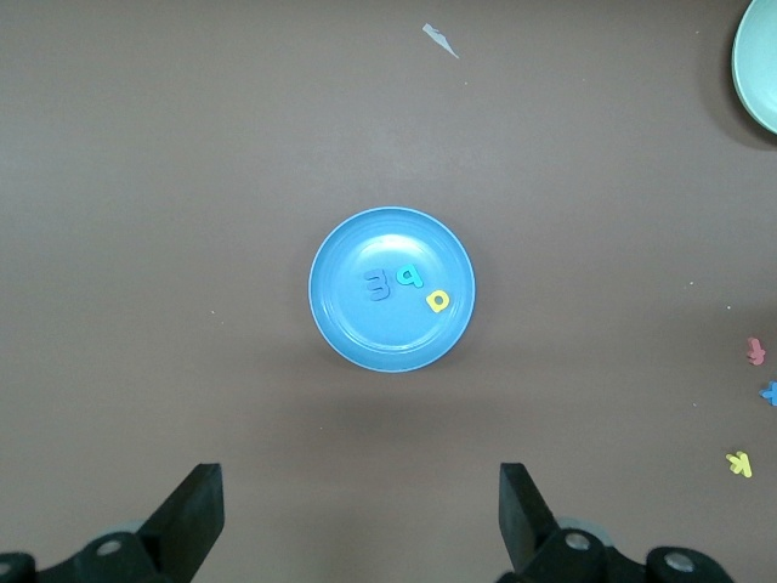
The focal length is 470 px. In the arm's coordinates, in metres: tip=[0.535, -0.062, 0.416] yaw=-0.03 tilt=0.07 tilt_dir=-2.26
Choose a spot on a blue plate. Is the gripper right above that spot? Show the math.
Blue plate: at (392, 278)
Spot straight below the gripper: (399, 298)
Error right in the picture ≈ -0.008 m
Error up in the picture ≈ 0.024 m
Picture right, in the arm's axes = (cos(yaw), sin(yaw)) = (cos(-0.03), sin(-0.03)) = (1.000, -0.030)
Picture up, in the arm's axes = (-sin(yaw), cos(yaw)) = (0.030, 1.000)
Move = error right × picture right + error up × picture up = -0.008 × (1.000, -0.030) + 0.024 × (0.030, 1.000) = (-0.007, 0.024) m
Goal = tip + move = (0.535, -0.062) + (-0.007, 0.024) = (0.528, -0.038) m
Length of the move = √((-0.007)² + 0.024²) = 0.025 m
Lined up (within 0.02 m)? 0.025 ≥ 0.02, so no
